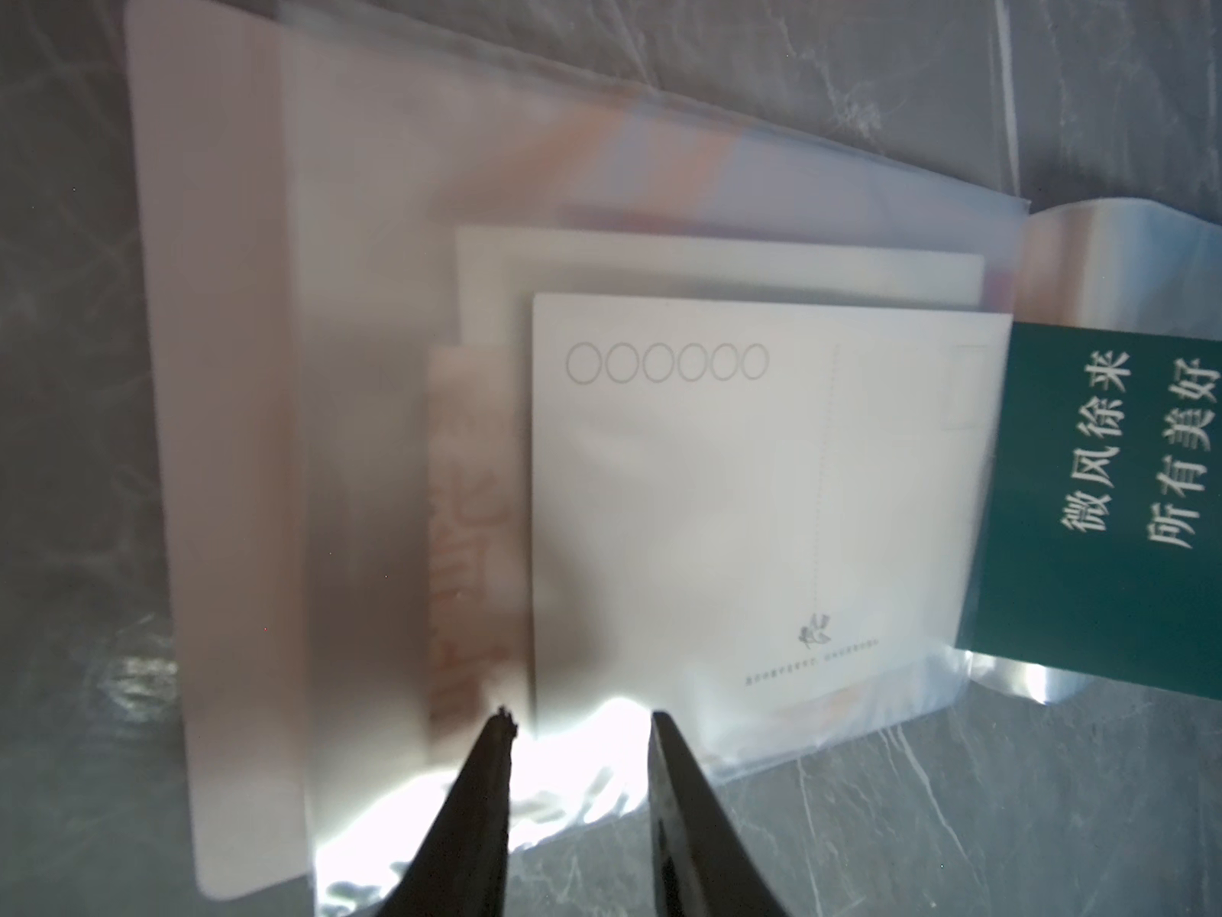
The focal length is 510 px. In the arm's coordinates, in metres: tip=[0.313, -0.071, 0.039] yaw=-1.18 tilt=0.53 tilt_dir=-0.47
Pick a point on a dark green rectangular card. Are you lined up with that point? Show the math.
Dark green rectangular card: pixel (1156, 558)
Where the gripper would land: (548, 686)
Gap right in the picture ≈ 0.155 m
Gap up in the picture ≈ 0.018 m
Picture right, in the arm's axes = (cos(yaw), sin(yaw)) = (cos(-1.18), sin(-1.18)) = (0.381, -0.925)
Picture up, in the arm's axes = (-sin(yaw), cos(yaw)) = (0.925, 0.381)
Move = gap right * picture right + gap up * picture up = 0.155 * (0.381, -0.925) + 0.018 * (0.925, 0.381) = (0.076, -0.137) m
New position = tip + move = (0.313, -0.071) + (0.076, -0.137) = (0.389, -0.208) m
Distance to move = sqrt(0.076^2 + (-0.137)^2) = 0.157 m
Lined up (within 0.02 m)? 0.157 >= 0.02, so no
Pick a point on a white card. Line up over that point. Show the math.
White card: pixel (764, 444)
Where the gripper would land: (548, 686)
Gap right in the picture ≈ 0.049 m
Gap up in the picture ≈ 0.049 m
Picture right, in the arm's axes = (cos(yaw), sin(yaw)) = (cos(-1.18), sin(-1.18)) = (0.381, -0.925)
Picture up, in the arm's axes = (-sin(yaw), cos(yaw)) = (0.925, 0.381)
Move = gap right * picture right + gap up * picture up = 0.049 * (0.381, -0.925) + 0.049 * (0.925, 0.381) = (0.064, -0.027) m
New position = tip + move = (0.313, -0.071) + (0.064, -0.027) = (0.377, -0.098) m
Distance to move = sqrt(0.064^2 + (-0.027)^2) = 0.069 m
Lined up before the move (within 0.02 m)? 0.069 >= 0.02, so no
